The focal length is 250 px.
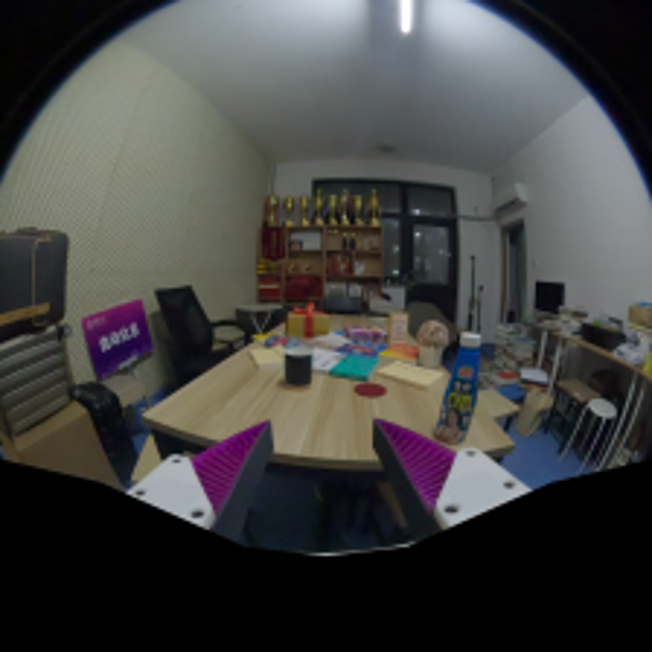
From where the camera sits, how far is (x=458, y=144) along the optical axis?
2.45 meters

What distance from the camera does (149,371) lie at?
1.67 meters

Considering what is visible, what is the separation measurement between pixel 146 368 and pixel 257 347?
4.331 ft

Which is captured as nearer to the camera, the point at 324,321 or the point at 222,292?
the point at 324,321

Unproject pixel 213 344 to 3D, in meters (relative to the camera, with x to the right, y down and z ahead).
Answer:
(-1.051, 0.188, 2.188)

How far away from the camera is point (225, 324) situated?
1.98 metres

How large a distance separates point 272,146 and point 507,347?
13.102 ft

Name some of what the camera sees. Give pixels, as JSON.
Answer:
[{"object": "monitor", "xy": [548, 298]}]

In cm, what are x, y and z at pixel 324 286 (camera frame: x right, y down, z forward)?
(-4.4, -54.9, 366.4)

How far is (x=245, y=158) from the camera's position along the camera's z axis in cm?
275.0

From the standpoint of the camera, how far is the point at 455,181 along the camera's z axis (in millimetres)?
3356

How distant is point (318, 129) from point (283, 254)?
6.317ft

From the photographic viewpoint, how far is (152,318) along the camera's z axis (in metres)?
1.71

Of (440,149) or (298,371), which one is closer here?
(298,371)

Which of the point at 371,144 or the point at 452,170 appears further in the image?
the point at 452,170

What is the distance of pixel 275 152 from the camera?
321.3 centimetres

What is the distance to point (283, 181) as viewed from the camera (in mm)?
3732

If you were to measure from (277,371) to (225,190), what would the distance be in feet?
8.58
